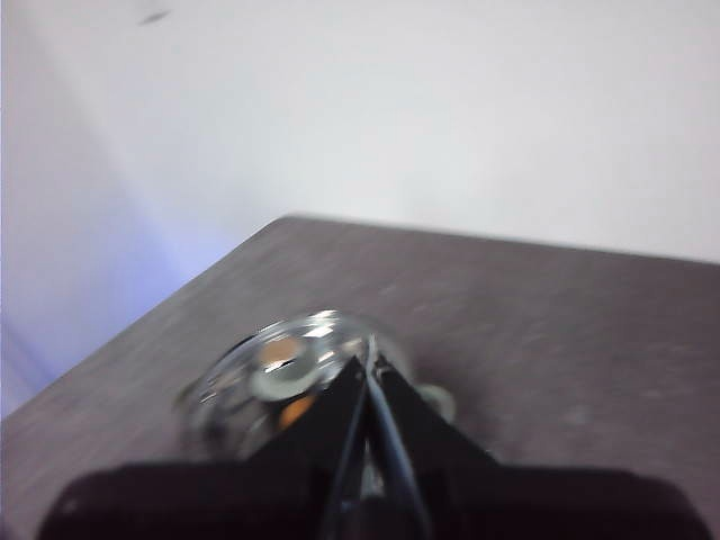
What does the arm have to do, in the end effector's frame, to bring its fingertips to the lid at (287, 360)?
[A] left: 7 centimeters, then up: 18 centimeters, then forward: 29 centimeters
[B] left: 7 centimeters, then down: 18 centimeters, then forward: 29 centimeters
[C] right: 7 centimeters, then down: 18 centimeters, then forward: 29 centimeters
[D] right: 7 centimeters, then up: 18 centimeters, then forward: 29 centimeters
B
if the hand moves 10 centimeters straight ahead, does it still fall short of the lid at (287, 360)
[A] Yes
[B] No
A
